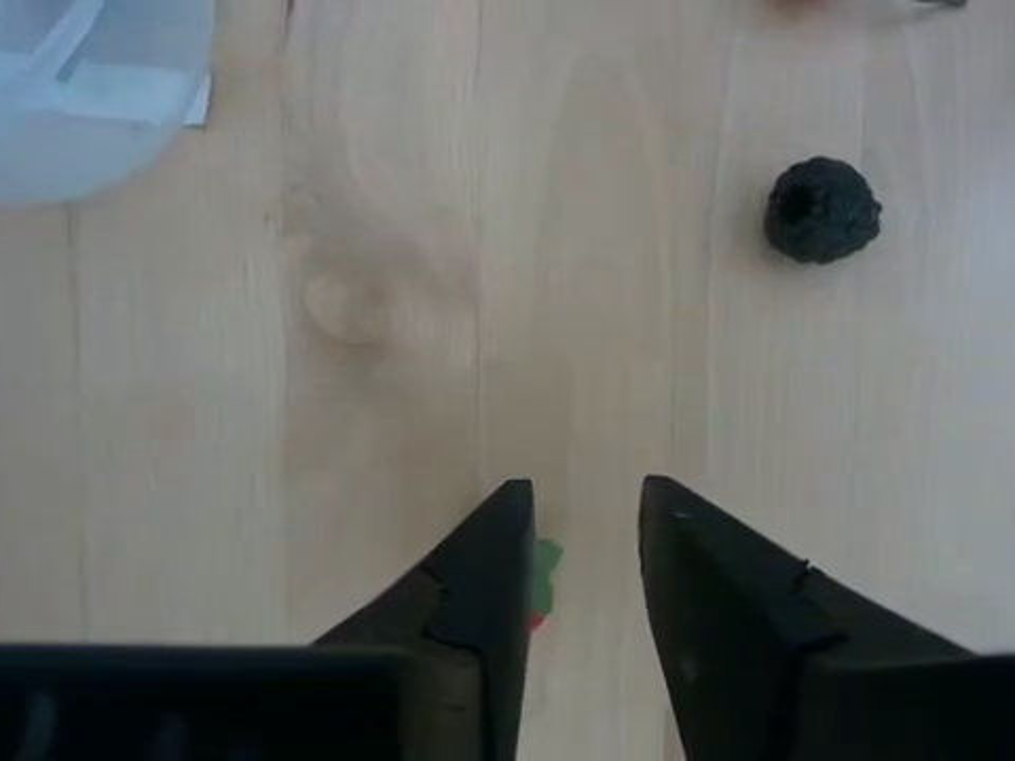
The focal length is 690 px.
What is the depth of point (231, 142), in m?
0.159
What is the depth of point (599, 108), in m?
0.164
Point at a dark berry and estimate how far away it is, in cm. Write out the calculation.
Position in the image: (821, 212)
Edges: (766, 210), (880, 210)
Size in the image = 880 - 766 = 114 px
Actual size ≈ 2.5 cm
Depth = focal length * actual size / size in the image = 690 * 2.5 / 114 = 15.1 cm
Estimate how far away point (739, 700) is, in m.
0.067
